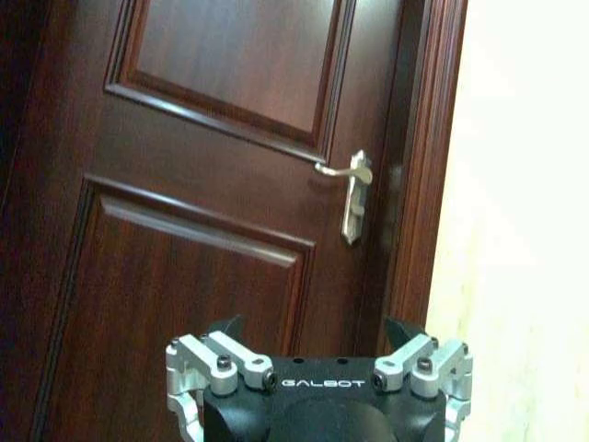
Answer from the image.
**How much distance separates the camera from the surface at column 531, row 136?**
around 60.1 centimetres

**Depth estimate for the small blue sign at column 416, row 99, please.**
no small blue sign visible

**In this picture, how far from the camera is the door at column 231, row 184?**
around 59.7 centimetres

